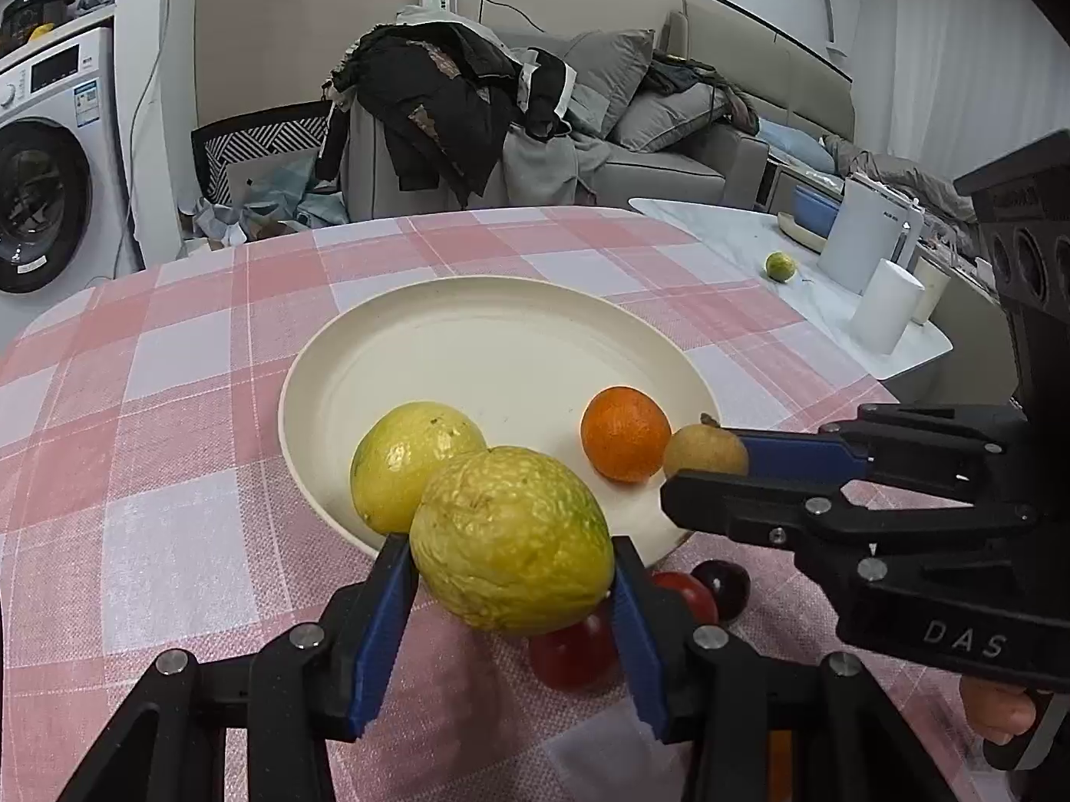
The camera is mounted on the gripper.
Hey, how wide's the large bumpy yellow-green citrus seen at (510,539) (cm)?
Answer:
The large bumpy yellow-green citrus seen at (510,539): about 4.3 cm.
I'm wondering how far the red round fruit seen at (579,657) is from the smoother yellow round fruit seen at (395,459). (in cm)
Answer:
Estimated: 8.0 cm.
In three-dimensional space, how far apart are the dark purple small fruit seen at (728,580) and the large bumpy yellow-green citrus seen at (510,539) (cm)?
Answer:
Around 10.1 cm.
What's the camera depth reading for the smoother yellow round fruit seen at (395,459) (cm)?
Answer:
It's roughly 13.9 cm from the lens.
